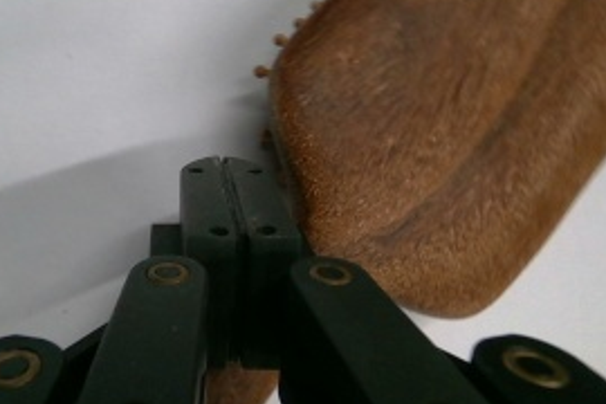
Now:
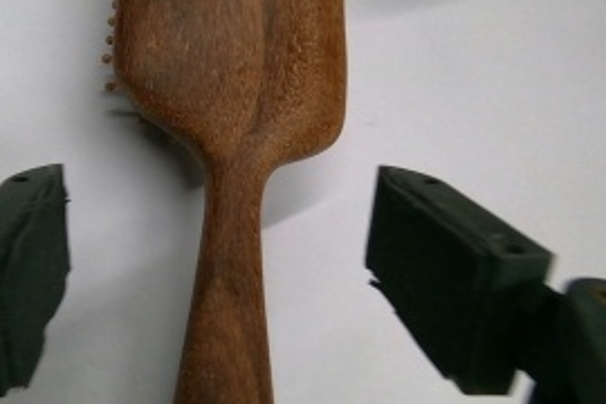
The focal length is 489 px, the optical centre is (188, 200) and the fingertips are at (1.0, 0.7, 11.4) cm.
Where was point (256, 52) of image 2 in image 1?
[457, 153]
